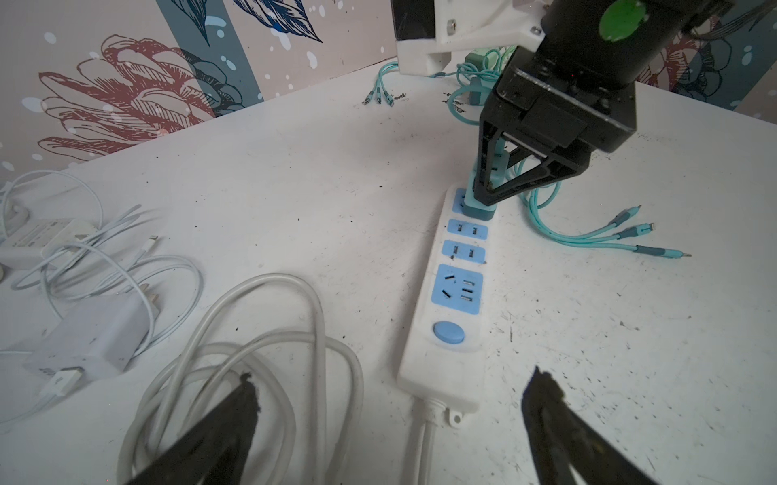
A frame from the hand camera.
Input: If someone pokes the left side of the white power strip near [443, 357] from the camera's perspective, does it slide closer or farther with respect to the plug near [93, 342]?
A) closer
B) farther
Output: B
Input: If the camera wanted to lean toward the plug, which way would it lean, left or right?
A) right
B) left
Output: B
